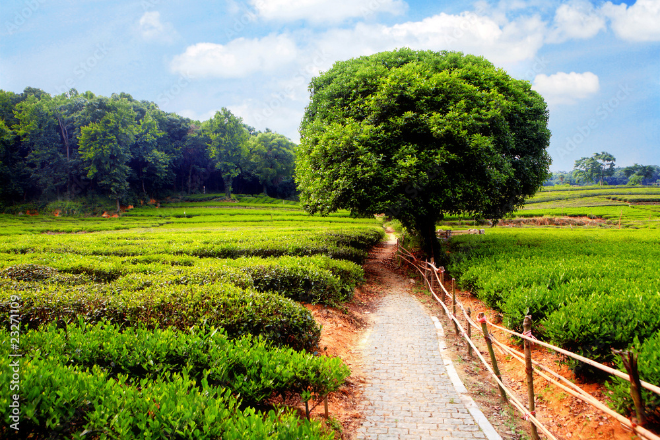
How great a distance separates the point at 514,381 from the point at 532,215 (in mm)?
44052

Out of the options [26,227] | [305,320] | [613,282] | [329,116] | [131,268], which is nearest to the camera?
[305,320]

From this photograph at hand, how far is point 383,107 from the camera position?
1227cm

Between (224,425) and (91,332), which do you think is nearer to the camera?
(224,425)

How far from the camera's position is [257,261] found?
29.6 ft

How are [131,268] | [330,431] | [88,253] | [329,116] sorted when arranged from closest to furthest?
[330,431] < [131,268] < [88,253] < [329,116]

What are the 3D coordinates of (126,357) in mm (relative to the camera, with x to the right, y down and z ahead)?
(-2301, 1552, 3760)

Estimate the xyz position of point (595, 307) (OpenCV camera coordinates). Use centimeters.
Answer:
(406, 133, 509)

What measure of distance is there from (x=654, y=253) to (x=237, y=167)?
56080 mm

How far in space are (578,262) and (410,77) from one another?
7997 mm

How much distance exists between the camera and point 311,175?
1311 cm

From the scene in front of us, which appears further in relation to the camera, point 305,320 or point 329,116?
point 329,116

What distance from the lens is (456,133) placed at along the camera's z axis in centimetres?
1116

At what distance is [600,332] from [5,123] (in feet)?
183

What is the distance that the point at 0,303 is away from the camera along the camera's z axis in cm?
518

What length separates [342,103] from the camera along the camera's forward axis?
44.7ft

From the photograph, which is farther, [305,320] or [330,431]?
[305,320]

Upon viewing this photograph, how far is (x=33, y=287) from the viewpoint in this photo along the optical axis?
6176 millimetres

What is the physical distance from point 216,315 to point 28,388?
2518 millimetres

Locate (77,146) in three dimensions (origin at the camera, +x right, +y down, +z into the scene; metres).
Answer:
(-32.45, -9.42, 42.75)

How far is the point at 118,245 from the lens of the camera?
12508mm

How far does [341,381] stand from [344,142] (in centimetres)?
855

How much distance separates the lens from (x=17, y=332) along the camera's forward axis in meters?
3.93
